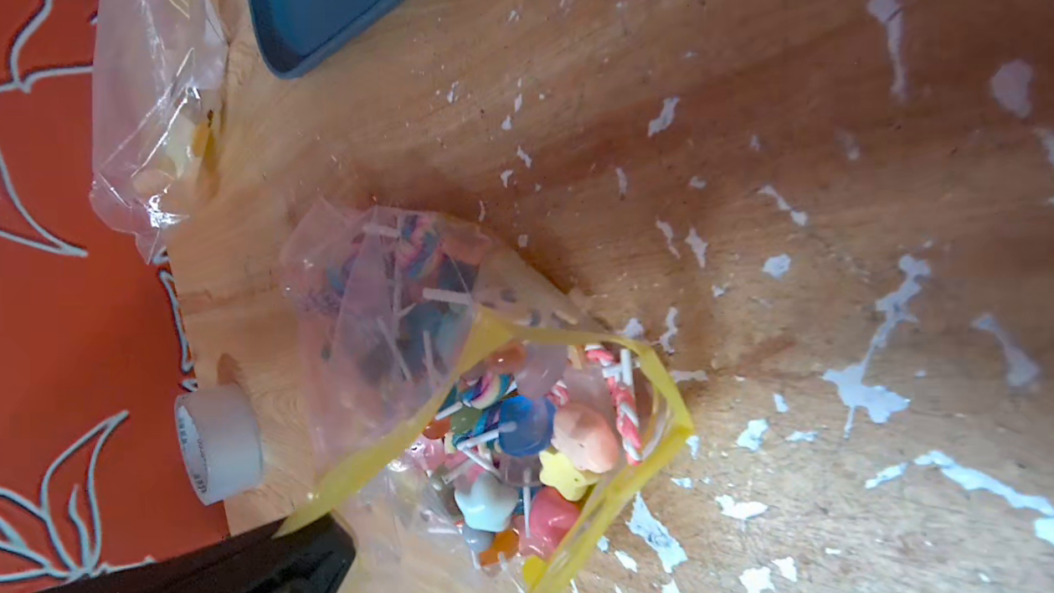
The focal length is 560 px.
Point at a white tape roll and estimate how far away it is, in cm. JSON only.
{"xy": [220, 439], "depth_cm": 47.3}
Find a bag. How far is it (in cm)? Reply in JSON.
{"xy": [159, 34], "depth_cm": 35.8}
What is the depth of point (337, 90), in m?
0.285
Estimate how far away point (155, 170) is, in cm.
40.0
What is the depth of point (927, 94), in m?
0.116
